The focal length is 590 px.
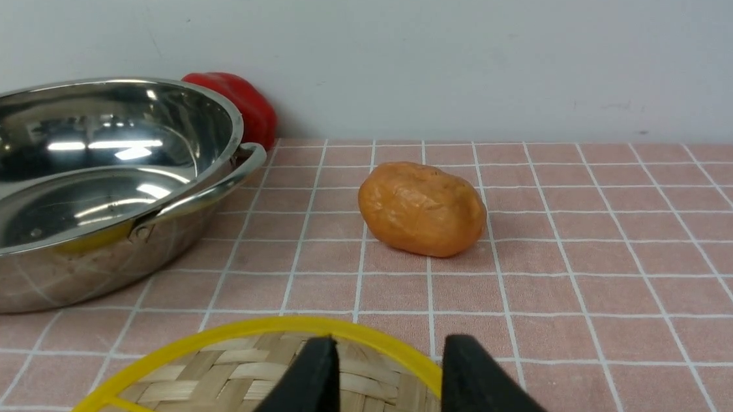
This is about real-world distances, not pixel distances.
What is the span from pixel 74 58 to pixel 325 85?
0.820ft

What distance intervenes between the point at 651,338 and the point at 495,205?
17.0 cm

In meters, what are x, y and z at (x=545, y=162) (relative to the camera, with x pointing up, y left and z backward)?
(0.039, -0.163, -0.540)

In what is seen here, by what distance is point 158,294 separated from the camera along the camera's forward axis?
40.9cm

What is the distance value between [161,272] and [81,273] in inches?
2.55

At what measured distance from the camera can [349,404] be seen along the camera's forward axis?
294 mm

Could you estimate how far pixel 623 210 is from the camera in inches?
18.24

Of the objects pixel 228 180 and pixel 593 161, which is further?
pixel 593 161

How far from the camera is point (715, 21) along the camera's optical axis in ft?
1.664

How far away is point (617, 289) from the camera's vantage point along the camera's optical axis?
38.2 cm

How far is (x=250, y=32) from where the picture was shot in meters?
0.558

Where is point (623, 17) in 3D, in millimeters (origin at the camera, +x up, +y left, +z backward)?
(161, -220, -514)

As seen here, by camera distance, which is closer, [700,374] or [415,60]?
[700,374]

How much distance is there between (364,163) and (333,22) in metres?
0.130

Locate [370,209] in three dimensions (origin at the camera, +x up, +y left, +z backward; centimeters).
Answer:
(-0.3, -0.3, -42.5)

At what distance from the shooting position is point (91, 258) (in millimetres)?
371

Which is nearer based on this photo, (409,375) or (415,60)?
(409,375)

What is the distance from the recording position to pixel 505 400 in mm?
88

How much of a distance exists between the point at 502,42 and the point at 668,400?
1.123 feet

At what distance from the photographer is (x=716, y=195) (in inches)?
18.61

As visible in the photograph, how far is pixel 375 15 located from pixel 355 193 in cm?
16.3
